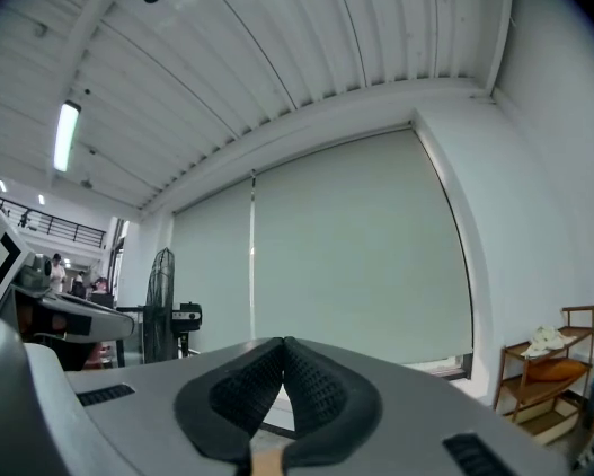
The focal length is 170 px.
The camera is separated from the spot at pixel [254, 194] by 1.96 m.
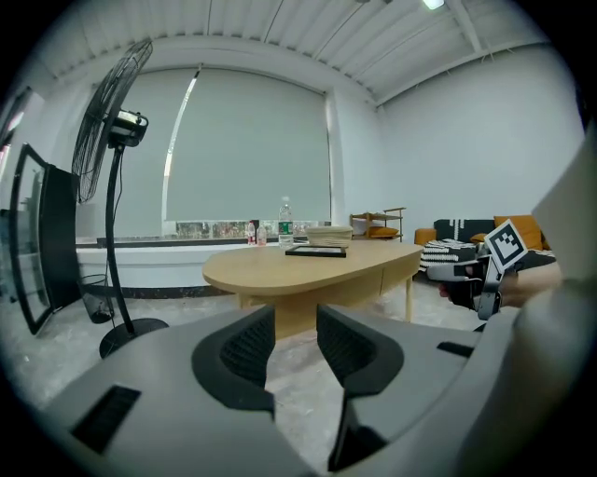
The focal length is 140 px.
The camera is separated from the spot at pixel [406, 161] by 1.78 m.
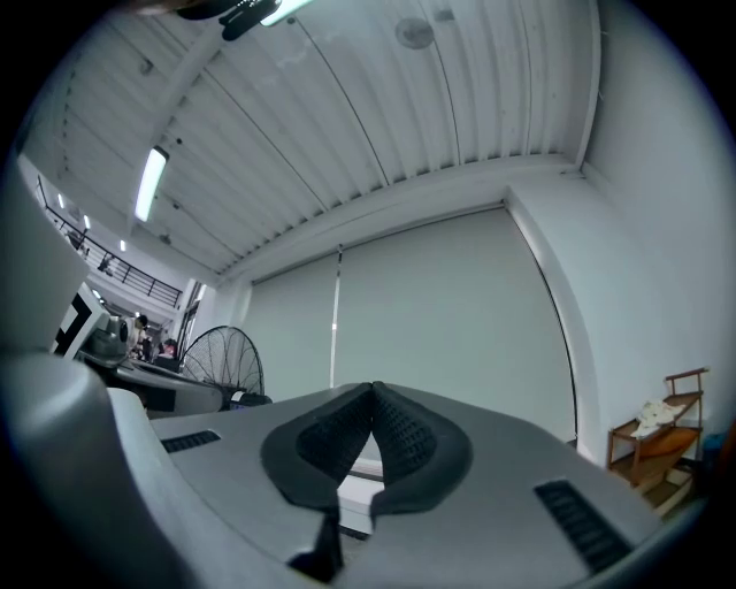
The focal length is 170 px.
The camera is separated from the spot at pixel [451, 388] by 1.04 m.
